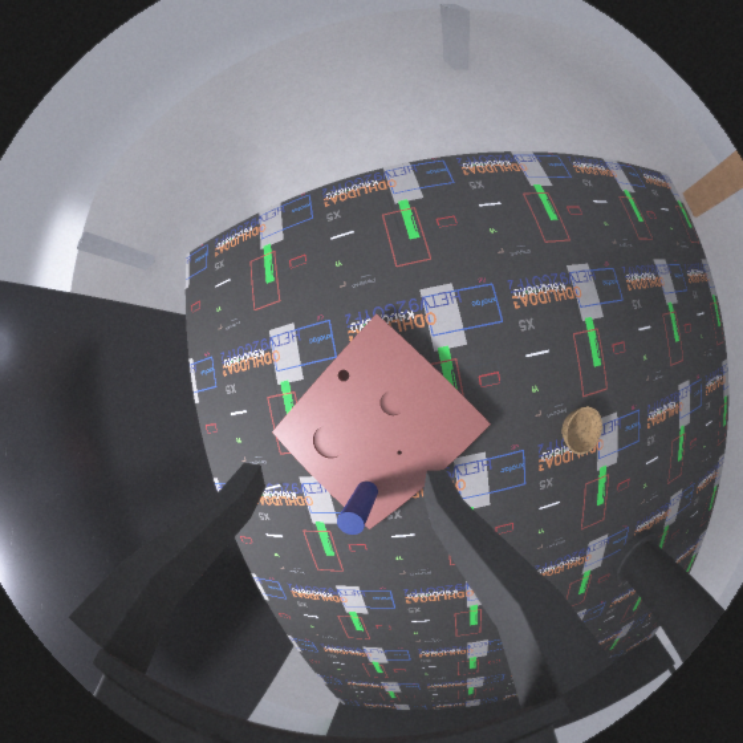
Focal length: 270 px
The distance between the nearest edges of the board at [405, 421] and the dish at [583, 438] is 86 mm.
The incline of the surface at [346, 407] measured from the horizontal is 0 deg.
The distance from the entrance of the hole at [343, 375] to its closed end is 13 mm.
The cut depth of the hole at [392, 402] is 3 mm.
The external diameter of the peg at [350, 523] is 23 mm.
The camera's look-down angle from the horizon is 79 deg.
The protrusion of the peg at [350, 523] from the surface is 66 mm.
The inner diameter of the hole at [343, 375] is 12 mm.
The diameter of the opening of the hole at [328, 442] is 36 mm.
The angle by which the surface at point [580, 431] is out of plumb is 89 deg.
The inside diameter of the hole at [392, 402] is 25 mm.
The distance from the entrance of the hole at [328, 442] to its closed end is 4 mm.
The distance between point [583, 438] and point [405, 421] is 206 mm.
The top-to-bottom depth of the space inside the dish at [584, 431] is 14 mm.
